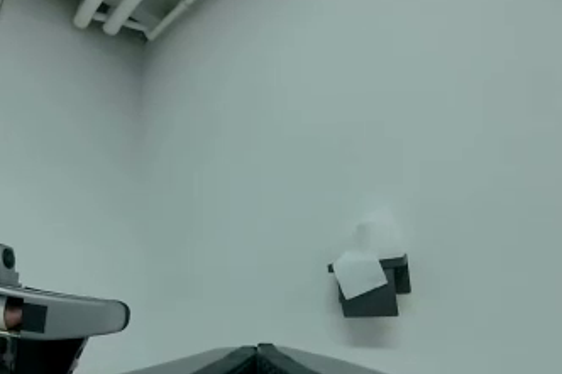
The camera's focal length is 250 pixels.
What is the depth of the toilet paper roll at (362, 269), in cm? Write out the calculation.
True span ≈ 10.2 cm
Edge pixels: (337, 281), (378, 262)
Span in pixels = √((378 − 337)² + (281 − 262)²) = 45 px
Distance from the camera = focal length × true span ÷ span in pixels = 250 × 10.2 ÷ 45 = 56.7 cm
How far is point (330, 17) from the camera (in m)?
0.725
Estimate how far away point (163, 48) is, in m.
1.340
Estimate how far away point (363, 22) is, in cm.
66.0
